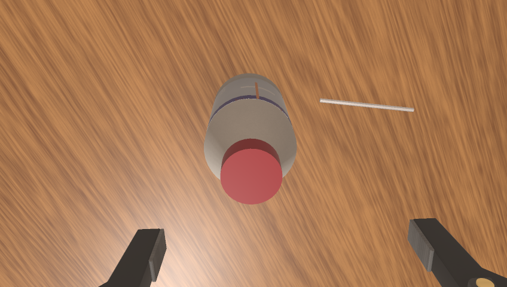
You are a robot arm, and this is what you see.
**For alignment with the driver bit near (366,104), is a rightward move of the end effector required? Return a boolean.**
True

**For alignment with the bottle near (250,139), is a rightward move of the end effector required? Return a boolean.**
False

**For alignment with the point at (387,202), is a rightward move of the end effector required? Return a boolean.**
True

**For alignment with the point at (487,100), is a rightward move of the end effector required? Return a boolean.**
True

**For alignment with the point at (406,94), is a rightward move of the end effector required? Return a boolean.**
True

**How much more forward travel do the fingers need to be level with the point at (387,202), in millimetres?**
158 millimetres

